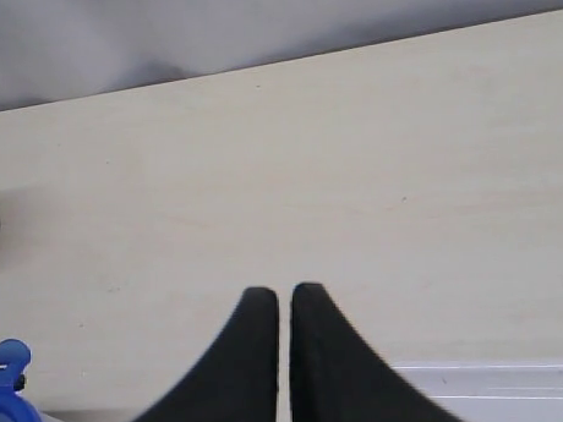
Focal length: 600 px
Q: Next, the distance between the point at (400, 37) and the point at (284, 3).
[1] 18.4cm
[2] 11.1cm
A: [2]
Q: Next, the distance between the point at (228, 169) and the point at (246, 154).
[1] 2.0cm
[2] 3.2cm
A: [1]
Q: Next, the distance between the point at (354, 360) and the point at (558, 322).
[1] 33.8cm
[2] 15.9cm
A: [1]
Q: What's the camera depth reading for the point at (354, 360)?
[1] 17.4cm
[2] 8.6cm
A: [2]
